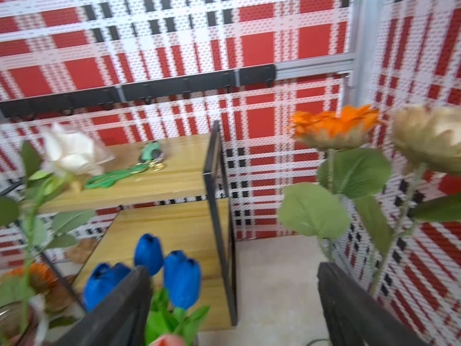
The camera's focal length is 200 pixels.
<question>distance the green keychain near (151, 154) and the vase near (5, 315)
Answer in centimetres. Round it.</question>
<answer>31</answer>
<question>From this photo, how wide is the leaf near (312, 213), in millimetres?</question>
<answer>70</answer>
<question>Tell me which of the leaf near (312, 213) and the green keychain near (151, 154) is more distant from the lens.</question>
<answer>green keychain</answer>
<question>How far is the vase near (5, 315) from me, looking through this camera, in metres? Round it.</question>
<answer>0.31</answer>
